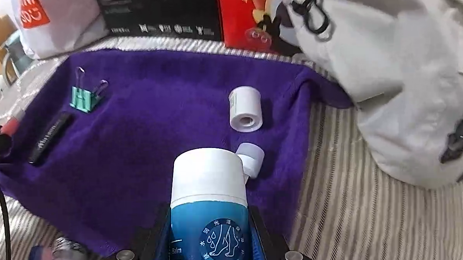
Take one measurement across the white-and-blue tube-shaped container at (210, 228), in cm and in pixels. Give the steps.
Physical size ~ 3.3 cm
Opposite edges: (171, 234), (250, 233)
Size in the image = sqrt((250 - 171)**2 + (234 - 233)**2) = 79 px
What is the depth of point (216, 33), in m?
0.30
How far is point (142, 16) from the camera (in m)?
0.31
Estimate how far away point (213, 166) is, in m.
0.10
